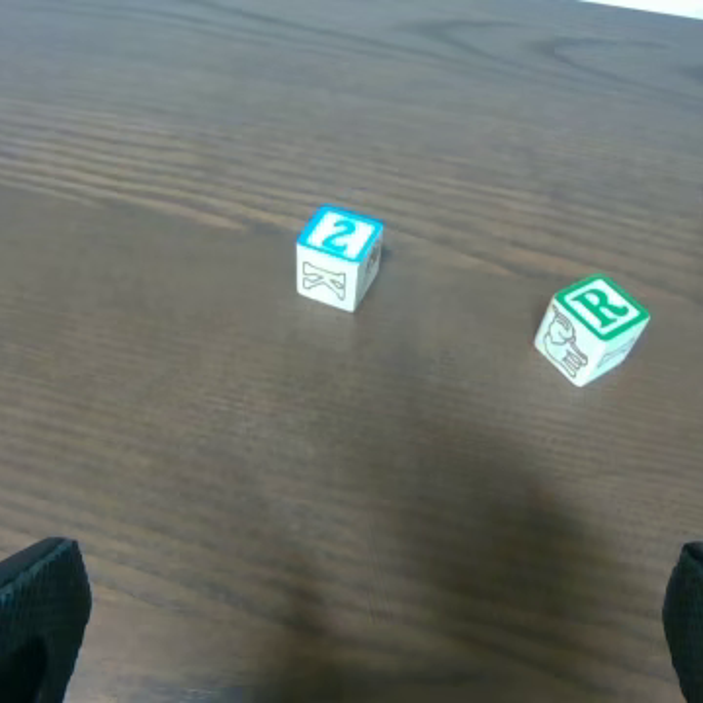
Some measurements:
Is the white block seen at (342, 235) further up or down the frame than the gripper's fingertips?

up

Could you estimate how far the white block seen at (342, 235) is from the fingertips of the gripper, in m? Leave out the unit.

0.190

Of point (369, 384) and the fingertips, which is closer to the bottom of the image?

the fingertips

